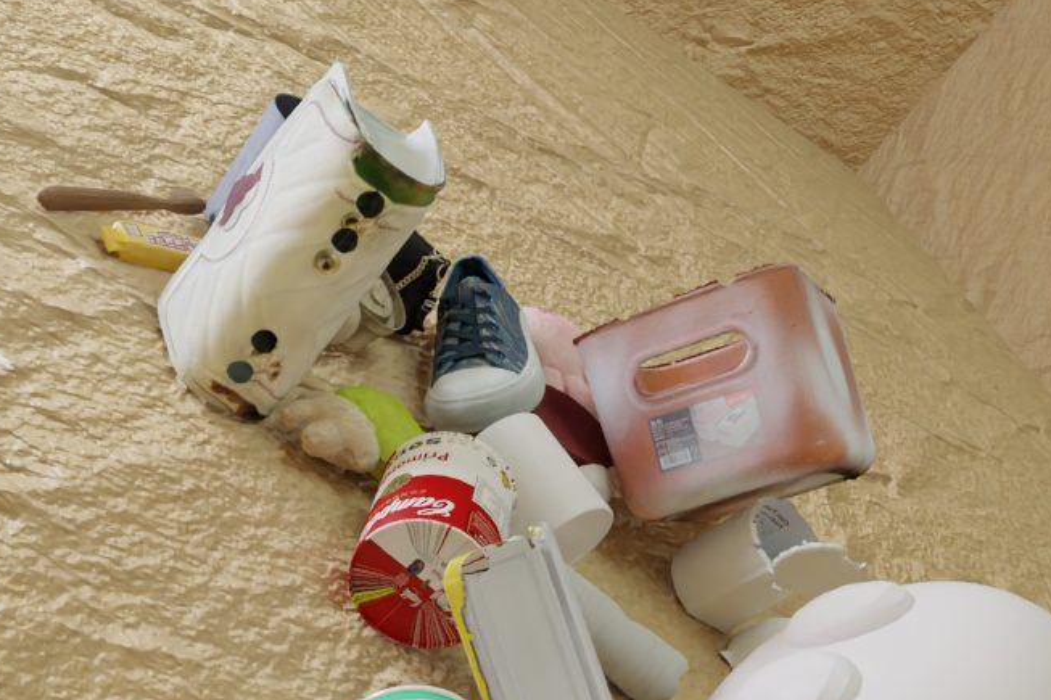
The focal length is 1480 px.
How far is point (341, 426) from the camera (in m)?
0.94
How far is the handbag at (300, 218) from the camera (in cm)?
92.4
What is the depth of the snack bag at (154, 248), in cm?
100.2
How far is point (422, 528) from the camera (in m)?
0.84
